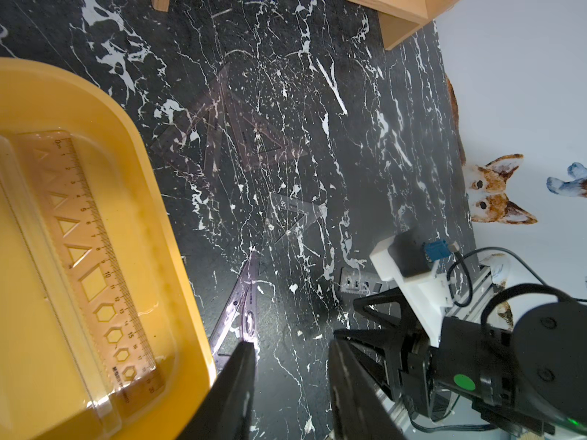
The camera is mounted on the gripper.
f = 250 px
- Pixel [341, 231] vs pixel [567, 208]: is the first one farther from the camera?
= no
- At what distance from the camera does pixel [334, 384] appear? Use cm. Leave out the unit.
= 8.3
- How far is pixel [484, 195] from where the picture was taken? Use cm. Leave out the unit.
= 57.1
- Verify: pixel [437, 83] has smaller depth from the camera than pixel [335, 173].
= no
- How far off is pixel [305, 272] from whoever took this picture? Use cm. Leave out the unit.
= 30.2
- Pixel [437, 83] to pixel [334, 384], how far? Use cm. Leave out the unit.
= 60.4
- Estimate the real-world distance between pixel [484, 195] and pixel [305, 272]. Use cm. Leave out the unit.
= 52.0
